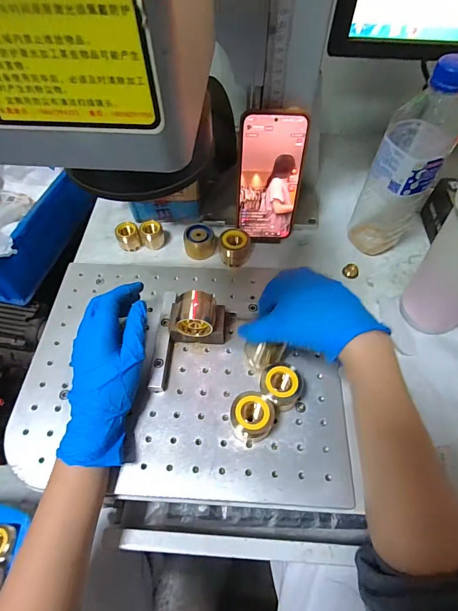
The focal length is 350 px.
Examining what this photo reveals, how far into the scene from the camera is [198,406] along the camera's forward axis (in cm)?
36.9

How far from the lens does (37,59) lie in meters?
0.108

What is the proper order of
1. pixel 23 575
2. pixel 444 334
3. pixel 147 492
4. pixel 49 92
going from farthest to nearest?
pixel 444 334 > pixel 147 492 > pixel 23 575 > pixel 49 92

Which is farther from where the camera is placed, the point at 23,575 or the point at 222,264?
the point at 222,264

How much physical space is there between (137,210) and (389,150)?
12.89 inches

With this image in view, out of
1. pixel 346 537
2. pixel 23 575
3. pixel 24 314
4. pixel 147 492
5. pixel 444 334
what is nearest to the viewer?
pixel 23 575

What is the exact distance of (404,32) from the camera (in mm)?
351

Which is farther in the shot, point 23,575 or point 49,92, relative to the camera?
point 23,575

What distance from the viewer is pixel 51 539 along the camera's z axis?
275 millimetres

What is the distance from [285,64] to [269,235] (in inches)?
7.82

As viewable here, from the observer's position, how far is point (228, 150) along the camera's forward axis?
455 millimetres

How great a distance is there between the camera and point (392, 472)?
0.279 metres

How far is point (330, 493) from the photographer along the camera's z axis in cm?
32.6

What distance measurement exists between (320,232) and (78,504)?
43.1 centimetres

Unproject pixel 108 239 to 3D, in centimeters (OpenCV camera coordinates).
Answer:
(-17.2, -9.4, 50.4)

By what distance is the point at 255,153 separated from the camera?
411 millimetres

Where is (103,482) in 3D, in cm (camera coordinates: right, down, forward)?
(-11.0, 15.4, 30.9)

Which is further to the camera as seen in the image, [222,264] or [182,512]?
[222,264]

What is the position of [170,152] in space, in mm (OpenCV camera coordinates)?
(-22, -58, 135)

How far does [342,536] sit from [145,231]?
0.426 m

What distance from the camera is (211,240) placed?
1.558 ft

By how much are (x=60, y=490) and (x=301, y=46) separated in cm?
45.7

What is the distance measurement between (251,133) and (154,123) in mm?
304
